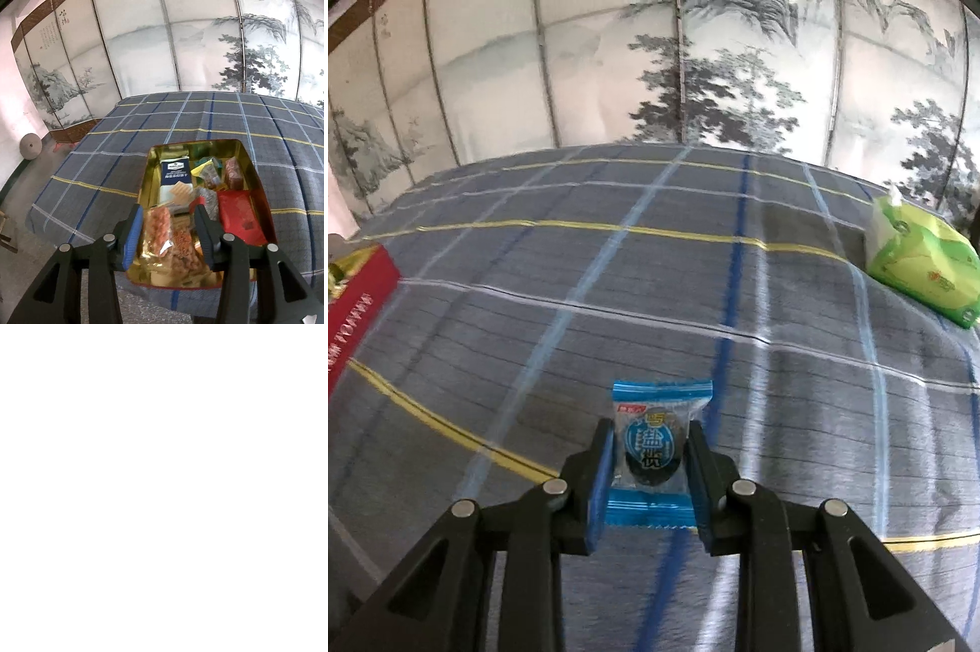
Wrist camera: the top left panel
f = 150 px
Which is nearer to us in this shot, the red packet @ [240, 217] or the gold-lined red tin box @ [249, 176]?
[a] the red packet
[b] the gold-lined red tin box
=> a
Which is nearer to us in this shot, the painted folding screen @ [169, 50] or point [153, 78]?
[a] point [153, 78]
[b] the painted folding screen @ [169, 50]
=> b
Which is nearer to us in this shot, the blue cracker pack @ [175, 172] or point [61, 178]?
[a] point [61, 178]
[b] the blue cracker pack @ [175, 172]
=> b
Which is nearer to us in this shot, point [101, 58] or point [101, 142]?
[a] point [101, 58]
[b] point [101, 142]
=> b
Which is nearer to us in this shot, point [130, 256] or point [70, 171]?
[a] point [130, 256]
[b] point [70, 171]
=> a
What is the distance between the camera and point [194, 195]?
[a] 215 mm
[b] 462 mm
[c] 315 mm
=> a
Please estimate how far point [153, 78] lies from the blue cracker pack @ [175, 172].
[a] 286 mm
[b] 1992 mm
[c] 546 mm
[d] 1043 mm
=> d
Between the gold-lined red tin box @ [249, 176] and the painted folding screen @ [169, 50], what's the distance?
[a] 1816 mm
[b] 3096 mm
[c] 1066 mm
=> c
